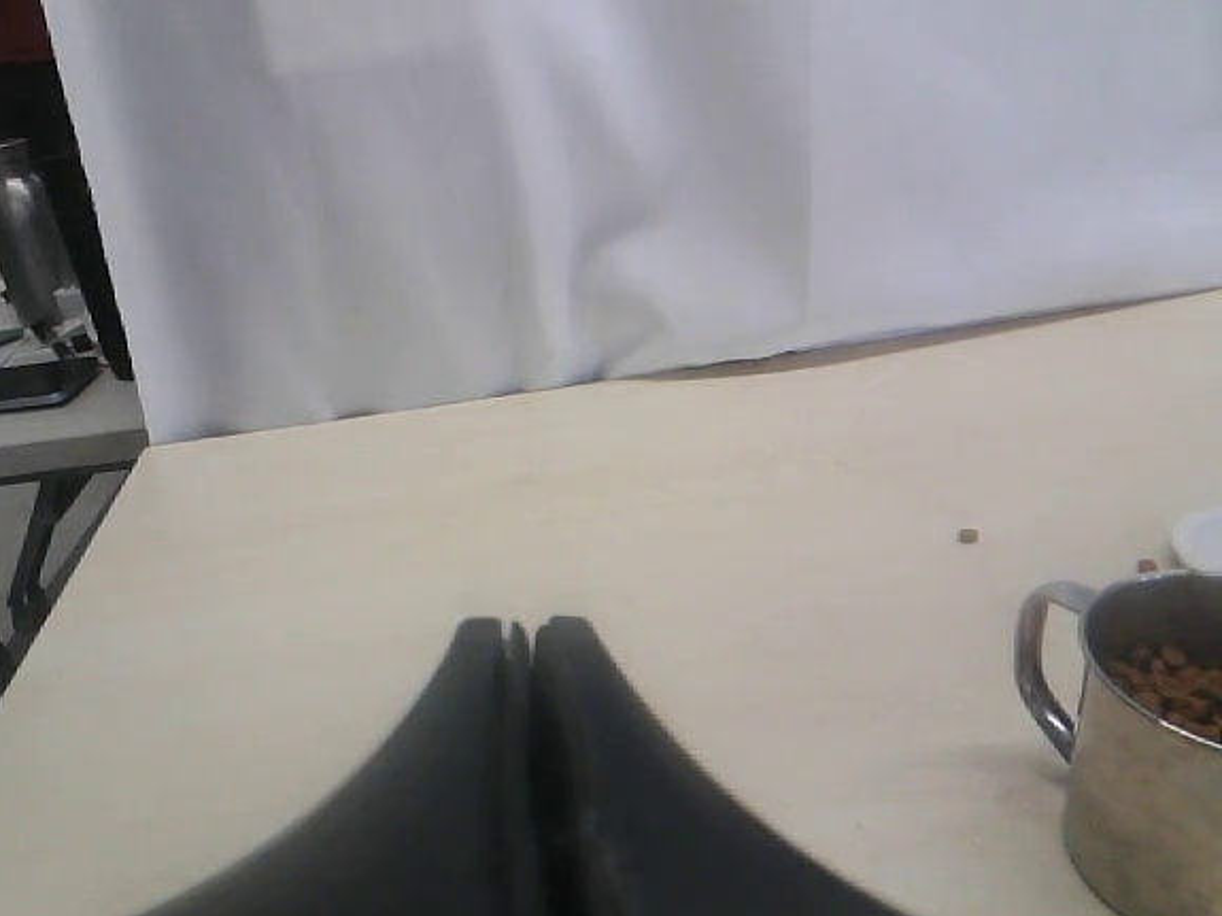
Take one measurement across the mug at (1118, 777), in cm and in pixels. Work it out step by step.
Actual size: about 9.6 cm
Endpoints: (1118, 583), (1118, 912)
Size in the image = 912 - 583 = 329 px
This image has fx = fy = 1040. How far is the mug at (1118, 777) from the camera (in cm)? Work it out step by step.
Depth = focal length * actual size / size in the image = 1040 * 9.6 / 329 = 30.3 cm
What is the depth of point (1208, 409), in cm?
55.2
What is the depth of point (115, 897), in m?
0.36
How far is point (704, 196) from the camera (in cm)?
62.3
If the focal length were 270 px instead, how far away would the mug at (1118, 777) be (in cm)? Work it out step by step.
Depth = focal length * actual size / size in the image = 270 * 9.6 / 329 = 7.9 cm
